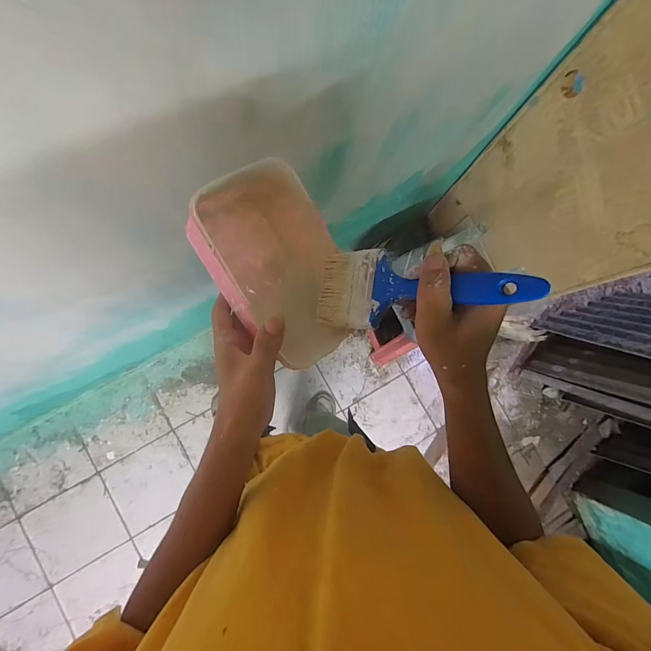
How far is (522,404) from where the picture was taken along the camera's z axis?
4.920 feet

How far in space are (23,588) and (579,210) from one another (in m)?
2.14

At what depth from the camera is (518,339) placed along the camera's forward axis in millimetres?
1574

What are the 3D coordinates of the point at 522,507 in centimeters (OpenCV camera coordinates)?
(20.6, 18.9, 35.1)

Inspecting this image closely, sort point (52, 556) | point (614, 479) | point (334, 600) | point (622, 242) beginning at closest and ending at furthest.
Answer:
point (334, 600) < point (622, 242) < point (52, 556) < point (614, 479)

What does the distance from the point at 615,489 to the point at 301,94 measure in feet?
6.25

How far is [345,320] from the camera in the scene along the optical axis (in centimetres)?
32.5

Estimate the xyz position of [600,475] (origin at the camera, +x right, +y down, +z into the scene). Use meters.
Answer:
(1.220, 0.663, 1.493)

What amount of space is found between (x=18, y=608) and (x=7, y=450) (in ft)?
1.79

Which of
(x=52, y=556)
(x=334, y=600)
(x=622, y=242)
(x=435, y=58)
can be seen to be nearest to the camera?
(x=334, y=600)

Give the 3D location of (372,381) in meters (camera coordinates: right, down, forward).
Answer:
(0.200, 0.239, 1.429)

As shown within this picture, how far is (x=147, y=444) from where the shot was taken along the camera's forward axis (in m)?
1.32

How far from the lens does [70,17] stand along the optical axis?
25.4 cm

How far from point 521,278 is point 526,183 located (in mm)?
943

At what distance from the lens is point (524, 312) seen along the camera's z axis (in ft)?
5.08

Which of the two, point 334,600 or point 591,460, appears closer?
point 334,600

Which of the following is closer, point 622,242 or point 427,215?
point 622,242

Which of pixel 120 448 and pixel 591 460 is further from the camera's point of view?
pixel 591 460

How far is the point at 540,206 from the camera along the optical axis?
3.125ft

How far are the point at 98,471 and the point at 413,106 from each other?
1.55m

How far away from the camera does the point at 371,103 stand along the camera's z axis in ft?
1.81

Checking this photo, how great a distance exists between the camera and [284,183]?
12.89 inches

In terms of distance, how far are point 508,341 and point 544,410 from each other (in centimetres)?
33.8
